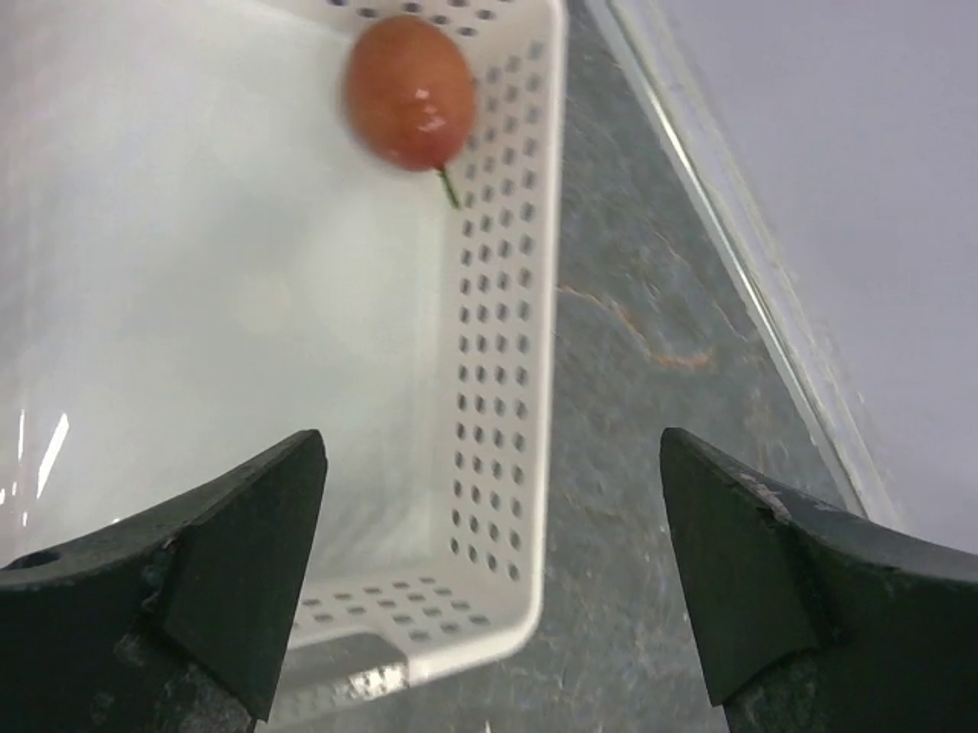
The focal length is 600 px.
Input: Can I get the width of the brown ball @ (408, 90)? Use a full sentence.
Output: The width across the brown ball @ (408, 90) works out to 5.8 cm.
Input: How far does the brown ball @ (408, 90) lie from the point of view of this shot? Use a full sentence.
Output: The brown ball @ (408, 90) appears at a camera distance of 24.9 cm.
